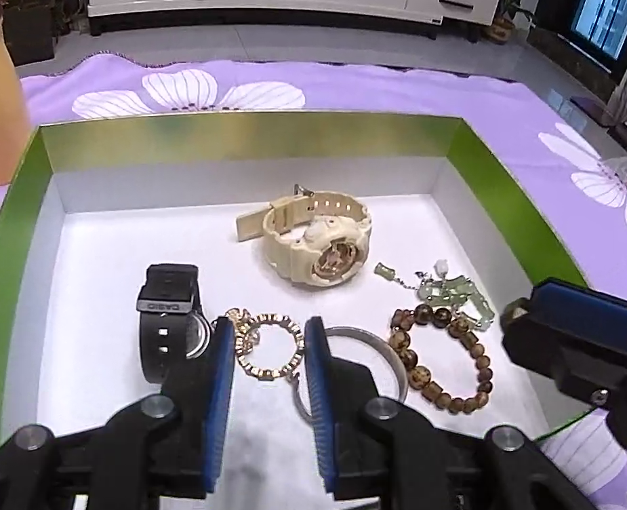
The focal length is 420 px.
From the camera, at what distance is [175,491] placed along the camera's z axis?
0.220 feet

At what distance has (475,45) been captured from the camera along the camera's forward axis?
6.756 feet

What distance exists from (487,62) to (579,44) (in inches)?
47.25

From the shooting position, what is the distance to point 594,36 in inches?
85.39

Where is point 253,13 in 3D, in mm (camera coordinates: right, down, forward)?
(-242, -1049, 1581)

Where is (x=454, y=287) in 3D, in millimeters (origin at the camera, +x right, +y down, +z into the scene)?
(91, 22, 257)

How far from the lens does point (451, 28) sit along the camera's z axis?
206.4cm

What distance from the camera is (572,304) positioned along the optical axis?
127 mm

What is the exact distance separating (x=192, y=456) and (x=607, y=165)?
576mm

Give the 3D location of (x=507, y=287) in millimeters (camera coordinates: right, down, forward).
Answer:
(123, 22, 244)

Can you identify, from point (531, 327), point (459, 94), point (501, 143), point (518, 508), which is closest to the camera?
point (518, 508)

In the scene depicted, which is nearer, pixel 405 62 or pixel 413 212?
pixel 413 212

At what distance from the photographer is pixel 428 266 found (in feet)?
0.893

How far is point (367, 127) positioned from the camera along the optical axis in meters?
0.255

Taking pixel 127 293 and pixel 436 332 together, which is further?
pixel 436 332

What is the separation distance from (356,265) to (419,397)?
0.083 metres

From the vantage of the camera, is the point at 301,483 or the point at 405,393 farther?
the point at 405,393

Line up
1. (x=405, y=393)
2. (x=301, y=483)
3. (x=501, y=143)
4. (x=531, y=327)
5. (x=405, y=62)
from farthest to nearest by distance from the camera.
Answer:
1. (x=405, y=62)
2. (x=501, y=143)
3. (x=405, y=393)
4. (x=301, y=483)
5. (x=531, y=327)

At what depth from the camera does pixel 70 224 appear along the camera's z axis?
0.778 ft

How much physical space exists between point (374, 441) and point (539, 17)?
315.8 cm

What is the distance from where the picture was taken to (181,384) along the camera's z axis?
0.298 ft

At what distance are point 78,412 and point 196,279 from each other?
9.3cm

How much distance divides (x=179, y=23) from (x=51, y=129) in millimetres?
1652
